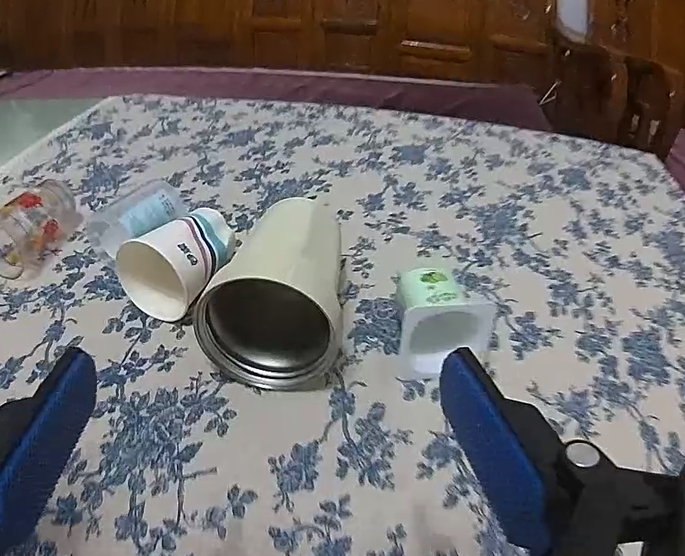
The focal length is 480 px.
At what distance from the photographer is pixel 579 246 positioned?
18.11 inches

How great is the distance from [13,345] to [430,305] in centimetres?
31.8

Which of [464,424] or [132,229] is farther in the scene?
[132,229]

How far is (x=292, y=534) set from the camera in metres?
0.24

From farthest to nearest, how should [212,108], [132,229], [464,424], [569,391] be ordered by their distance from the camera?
[212,108] > [132,229] > [569,391] > [464,424]

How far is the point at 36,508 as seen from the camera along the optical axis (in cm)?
7.1

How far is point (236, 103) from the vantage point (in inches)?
28.97

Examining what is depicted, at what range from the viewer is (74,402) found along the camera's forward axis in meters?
0.09

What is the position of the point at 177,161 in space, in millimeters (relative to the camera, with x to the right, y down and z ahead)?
(-207, -146, 565)

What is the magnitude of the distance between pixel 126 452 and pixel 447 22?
4.277ft

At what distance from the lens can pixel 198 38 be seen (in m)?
1.31

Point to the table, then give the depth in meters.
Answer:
(659, 402), 0.305 meters

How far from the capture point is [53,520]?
8.55 inches

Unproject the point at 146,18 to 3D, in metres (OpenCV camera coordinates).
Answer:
(-0.627, -0.851, 1.308)

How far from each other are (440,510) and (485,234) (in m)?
0.29

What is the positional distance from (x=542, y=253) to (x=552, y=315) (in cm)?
8.9

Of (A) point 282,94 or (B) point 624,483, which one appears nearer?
(B) point 624,483

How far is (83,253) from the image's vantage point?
416mm
